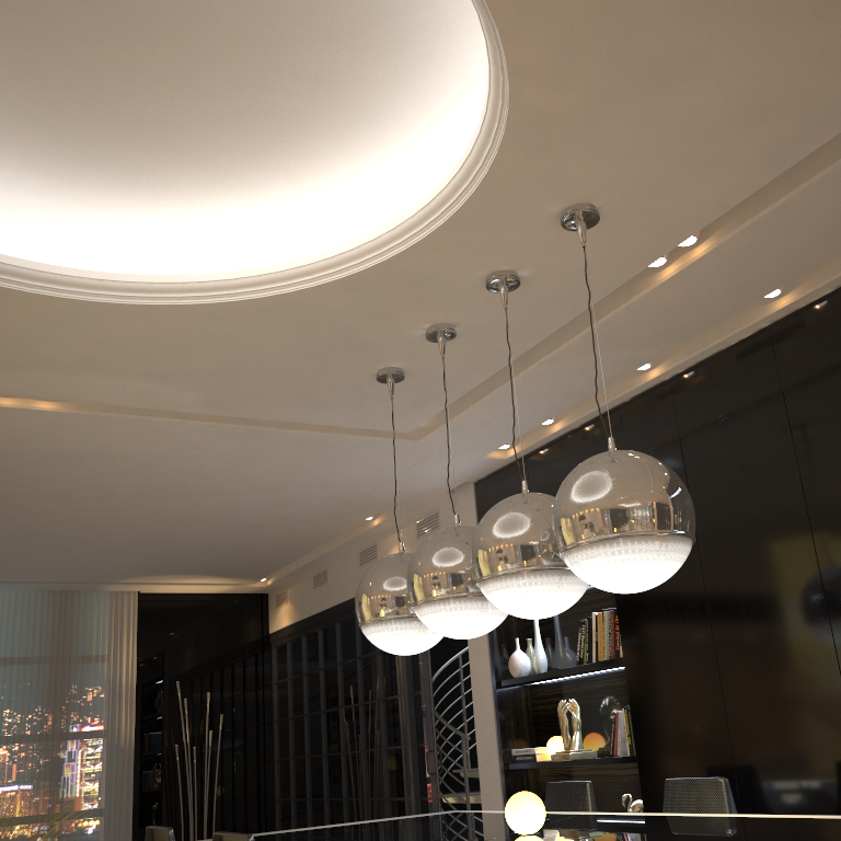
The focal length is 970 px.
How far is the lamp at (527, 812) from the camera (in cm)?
300.6
